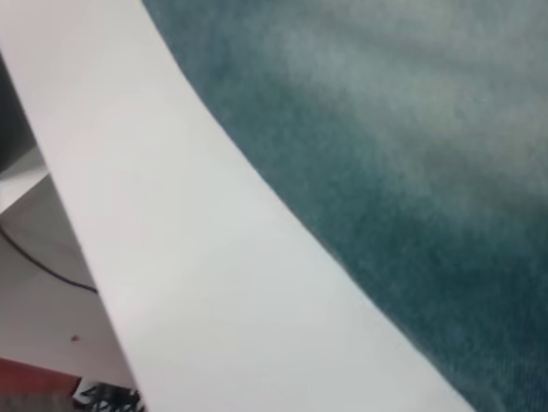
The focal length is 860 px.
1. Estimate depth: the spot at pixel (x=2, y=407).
185.7 centimeters
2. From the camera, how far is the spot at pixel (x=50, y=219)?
63.0 centimeters
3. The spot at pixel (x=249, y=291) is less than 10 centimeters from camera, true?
no
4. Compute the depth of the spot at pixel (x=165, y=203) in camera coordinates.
30.6 centimeters
